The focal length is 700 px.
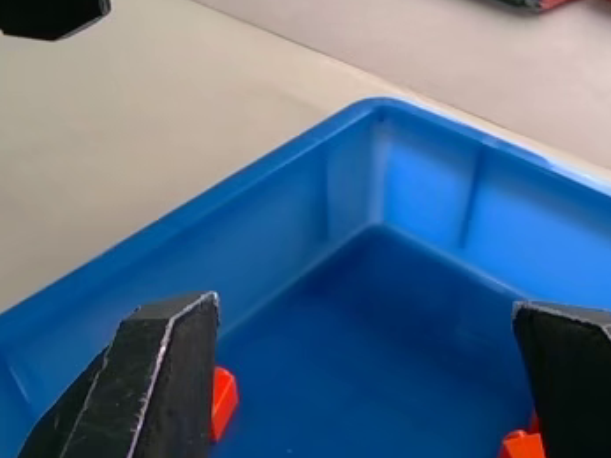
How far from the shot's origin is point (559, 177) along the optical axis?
24.6 cm

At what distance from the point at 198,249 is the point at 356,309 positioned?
0.242 feet

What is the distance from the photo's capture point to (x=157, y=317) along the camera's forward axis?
0.275 feet

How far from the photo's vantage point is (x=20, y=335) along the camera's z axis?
0.198 m

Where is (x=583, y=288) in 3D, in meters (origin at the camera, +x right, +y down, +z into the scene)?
(0.102, 0.022, 0.251)

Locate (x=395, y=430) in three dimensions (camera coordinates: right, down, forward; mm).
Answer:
(30, 68, 229)

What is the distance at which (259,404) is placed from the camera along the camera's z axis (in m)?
0.239

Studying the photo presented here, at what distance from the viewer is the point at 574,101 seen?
1.433ft

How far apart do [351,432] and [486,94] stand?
0.917ft

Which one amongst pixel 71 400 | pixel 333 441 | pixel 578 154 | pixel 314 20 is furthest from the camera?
pixel 314 20

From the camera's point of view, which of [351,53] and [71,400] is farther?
[351,53]

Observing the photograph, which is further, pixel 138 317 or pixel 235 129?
pixel 235 129

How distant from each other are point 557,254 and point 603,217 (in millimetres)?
23

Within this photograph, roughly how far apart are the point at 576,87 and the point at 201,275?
0.313m

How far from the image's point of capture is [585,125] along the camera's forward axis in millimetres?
413

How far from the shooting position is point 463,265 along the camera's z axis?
286mm

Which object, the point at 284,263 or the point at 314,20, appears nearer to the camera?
the point at 284,263

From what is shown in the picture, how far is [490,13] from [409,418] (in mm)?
391

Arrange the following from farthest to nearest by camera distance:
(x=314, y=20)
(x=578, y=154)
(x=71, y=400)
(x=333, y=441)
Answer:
(x=314, y=20) → (x=578, y=154) → (x=333, y=441) → (x=71, y=400)

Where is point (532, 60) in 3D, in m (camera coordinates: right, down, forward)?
(0.153, -0.112, 0.477)

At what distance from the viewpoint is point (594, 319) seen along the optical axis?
0.273ft

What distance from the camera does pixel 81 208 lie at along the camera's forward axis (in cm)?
33.8

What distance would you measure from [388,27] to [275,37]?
83mm
